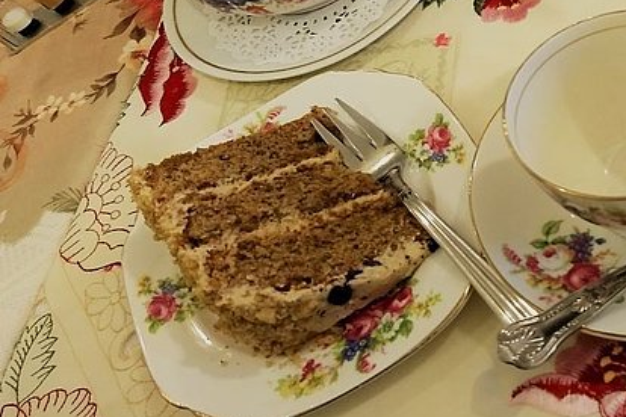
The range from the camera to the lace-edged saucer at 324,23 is 31.3 inches.
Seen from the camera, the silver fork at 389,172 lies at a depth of 27.4 inches.
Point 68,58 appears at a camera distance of 35.1 inches.
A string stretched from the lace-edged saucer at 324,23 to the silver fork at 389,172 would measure 5.0 inches.
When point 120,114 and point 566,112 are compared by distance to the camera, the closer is point 566,112.
